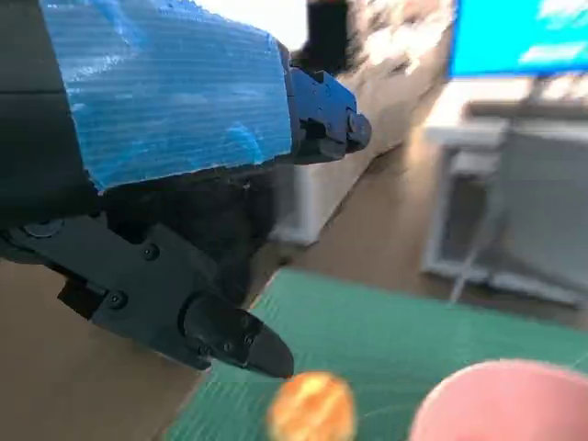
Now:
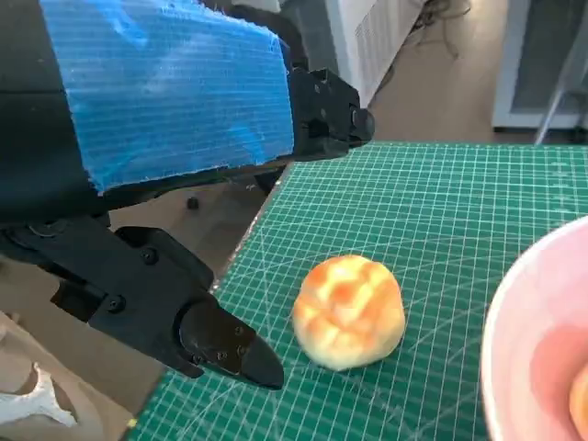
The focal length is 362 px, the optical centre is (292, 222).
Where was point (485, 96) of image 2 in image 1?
[415, 243]
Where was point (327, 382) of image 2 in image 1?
out of view
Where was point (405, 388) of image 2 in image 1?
out of view
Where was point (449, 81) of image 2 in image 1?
[388, 224]
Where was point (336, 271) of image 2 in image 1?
[307, 385]
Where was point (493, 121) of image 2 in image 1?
[421, 267]
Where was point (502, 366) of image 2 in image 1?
out of view
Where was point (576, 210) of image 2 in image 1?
[472, 359]
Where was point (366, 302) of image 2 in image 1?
[327, 412]
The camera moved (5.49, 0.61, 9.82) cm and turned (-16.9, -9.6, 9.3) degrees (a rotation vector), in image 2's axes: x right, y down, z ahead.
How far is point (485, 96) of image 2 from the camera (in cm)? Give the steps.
In image 1: (415, 243)
Lens distortion: small
Corrected for the turn = (415, 243) rotated by (16.9, 9.6, -9.3) degrees = (487, 104)
Disparity in y = 104 − 96 = 8 px, too small to triangulate
Estimated depth ≈ 148.9 cm
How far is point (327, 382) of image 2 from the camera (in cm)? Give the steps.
In image 1: out of view, so can't triangulate
Estimated depth ≈ 24.3 cm
